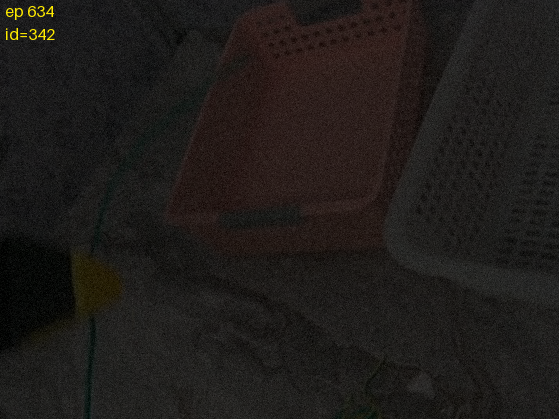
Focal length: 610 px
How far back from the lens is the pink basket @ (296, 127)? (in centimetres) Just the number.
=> 67.9
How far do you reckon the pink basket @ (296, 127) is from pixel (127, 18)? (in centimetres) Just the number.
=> 39.4
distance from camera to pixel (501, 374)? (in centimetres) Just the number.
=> 43.0
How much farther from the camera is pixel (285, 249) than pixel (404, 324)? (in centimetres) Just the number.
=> 8.4
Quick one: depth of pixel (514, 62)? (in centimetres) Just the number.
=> 52.8
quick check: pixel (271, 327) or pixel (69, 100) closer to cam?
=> pixel (271, 327)
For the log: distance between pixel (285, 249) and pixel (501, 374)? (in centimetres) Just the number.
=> 22.1
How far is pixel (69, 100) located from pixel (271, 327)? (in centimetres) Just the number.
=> 49.6
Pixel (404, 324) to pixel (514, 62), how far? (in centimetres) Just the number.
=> 24.1
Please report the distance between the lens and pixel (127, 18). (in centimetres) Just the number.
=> 91.8
